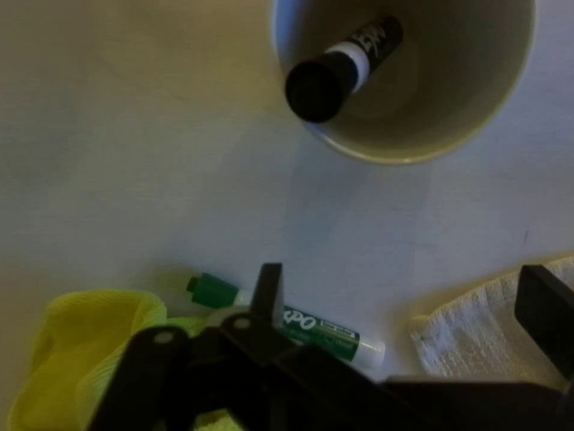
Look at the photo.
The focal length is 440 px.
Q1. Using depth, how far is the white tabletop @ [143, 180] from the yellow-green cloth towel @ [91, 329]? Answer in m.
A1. 0.086m

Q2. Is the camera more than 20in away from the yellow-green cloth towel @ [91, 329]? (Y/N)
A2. N

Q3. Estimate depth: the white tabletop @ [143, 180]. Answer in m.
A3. 0.258m

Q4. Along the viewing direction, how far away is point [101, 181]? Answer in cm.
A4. 26.1cm

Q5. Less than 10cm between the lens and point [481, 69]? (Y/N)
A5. N

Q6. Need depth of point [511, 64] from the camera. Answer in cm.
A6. 13.3cm

